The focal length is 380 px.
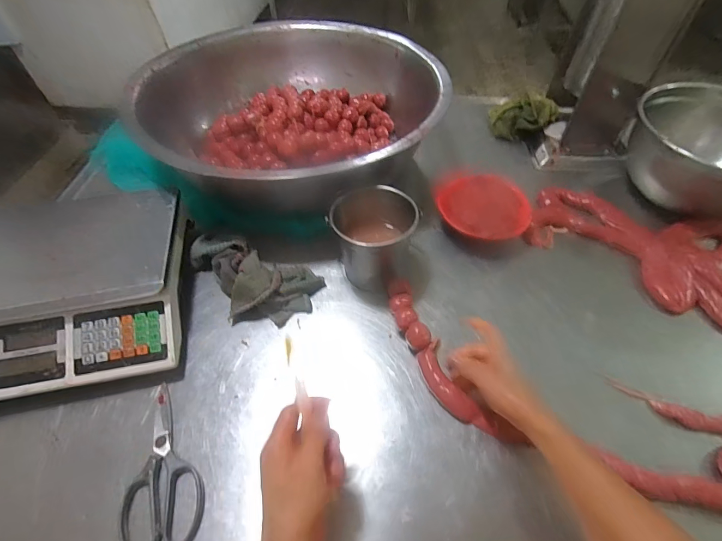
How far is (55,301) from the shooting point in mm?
545

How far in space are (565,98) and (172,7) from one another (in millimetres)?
2160

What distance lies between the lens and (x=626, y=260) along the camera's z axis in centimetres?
67.2

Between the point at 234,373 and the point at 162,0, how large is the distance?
228.2 centimetres

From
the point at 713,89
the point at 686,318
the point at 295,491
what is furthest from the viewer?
the point at 713,89

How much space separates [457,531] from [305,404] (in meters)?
0.25

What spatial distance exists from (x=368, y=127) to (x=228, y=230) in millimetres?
405

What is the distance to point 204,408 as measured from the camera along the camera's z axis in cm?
53.6

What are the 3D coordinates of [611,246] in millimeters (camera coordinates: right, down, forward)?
(473, -45, 697)

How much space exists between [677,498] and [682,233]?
50.2cm

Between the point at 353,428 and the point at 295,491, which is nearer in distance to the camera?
the point at 295,491

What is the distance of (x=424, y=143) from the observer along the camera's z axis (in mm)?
930

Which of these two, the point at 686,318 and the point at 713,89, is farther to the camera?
the point at 713,89

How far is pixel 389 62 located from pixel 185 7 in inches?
73.60

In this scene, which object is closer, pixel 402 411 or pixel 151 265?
pixel 402 411

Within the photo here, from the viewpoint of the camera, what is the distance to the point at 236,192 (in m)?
0.73

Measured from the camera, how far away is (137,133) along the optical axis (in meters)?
0.65

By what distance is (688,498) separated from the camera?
435mm

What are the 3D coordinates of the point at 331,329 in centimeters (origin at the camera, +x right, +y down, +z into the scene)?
(-4.6, 9.4, 60.6)

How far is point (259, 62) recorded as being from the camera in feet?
3.11

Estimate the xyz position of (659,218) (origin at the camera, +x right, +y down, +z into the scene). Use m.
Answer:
(0.607, -0.107, 0.749)

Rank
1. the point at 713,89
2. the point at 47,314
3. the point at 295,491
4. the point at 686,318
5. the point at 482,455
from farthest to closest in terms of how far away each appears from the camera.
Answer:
the point at 713,89 → the point at 686,318 → the point at 47,314 → the point at 482,455 → the point at 295,491

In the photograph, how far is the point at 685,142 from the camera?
0.78 meters
